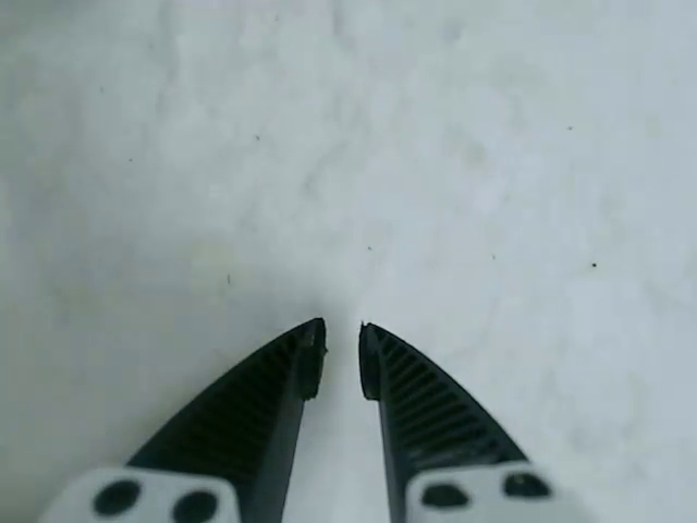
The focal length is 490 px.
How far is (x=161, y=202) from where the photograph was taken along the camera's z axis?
0.15 meters

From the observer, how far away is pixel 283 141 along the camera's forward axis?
0.15 metres

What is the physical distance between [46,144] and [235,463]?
0.11 m

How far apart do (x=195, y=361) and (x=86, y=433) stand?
1.39 inches

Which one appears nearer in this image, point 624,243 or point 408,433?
point 408,433

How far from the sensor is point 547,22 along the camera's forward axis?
165 mm

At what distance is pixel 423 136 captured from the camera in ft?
0.53

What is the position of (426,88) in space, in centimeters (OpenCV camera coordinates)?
(2.2, -5.7, 16.2)

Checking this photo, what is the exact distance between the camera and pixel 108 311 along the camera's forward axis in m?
0.14

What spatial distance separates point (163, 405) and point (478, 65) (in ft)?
0.48

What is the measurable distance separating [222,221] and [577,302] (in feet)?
0.40

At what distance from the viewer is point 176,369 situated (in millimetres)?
146

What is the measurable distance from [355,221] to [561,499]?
10.1cm

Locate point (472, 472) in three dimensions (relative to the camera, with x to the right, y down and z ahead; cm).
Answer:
(1.8, 3.4, 7.9)

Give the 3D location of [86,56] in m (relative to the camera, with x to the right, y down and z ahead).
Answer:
(-0.080, -0.061, 0.145)

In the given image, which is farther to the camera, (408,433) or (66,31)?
(66,31)

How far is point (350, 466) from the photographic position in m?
0.15

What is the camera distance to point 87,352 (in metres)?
0.14

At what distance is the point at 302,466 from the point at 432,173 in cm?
10.1

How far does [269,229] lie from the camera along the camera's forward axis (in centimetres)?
15.2

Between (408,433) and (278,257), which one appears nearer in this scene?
(408,433)
